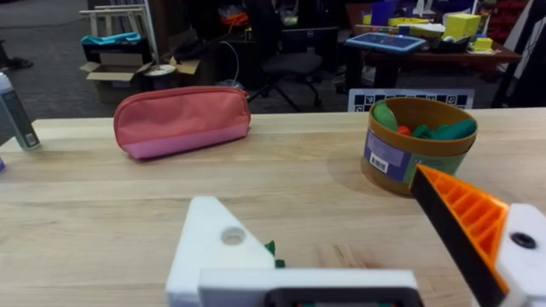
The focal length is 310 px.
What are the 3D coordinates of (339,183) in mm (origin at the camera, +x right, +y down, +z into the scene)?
(104, 41, 468)

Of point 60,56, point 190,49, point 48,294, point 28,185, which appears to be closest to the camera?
point 48,294

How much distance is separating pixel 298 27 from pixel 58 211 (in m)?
3.99

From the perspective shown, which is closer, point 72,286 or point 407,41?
point 72,286

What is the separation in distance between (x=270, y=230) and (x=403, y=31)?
1675mm

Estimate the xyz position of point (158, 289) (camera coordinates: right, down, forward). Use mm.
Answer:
(-117, 138, 324)

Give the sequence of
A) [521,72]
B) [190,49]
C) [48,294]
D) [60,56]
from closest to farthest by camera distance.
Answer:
[48,294]
[521,72]
[190,49]
[60,56]

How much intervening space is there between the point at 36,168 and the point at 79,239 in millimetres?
218

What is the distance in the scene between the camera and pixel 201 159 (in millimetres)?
531

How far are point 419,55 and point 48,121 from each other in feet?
4.72

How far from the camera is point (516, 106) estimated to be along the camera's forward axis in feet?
7.86

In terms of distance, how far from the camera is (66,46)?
193.38 inches

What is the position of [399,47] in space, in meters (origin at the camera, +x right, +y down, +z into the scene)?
(0.589, -0.498, 1.417)

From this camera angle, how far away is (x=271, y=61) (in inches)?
104.04

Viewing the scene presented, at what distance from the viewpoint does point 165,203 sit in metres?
0.44

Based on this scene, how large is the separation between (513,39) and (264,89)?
2570 millimetres

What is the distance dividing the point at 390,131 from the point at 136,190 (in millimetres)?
367

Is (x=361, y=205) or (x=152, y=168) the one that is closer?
(x=361, y=205)

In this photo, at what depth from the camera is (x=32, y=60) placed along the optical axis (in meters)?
4.41

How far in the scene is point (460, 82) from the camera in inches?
134.05

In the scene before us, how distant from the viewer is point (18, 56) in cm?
450.3

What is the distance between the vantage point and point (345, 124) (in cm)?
63.2
